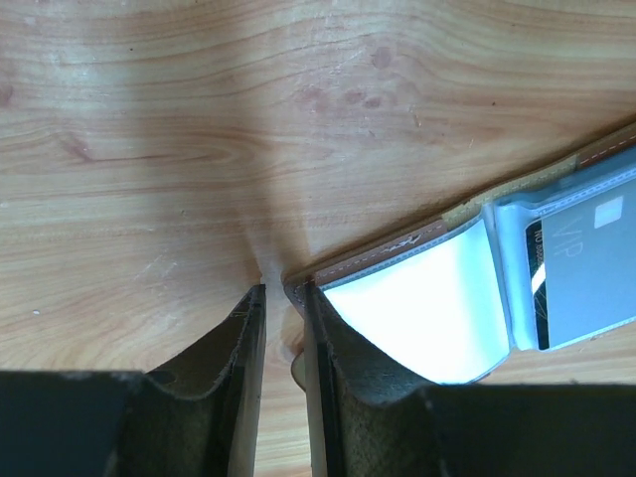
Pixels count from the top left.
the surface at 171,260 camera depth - 5.2in
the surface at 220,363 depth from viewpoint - 3.2in
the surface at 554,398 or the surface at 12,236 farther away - The surface at 12,236
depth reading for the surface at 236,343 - 3.6in
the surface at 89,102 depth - 3.8in
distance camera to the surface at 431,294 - 6.3in
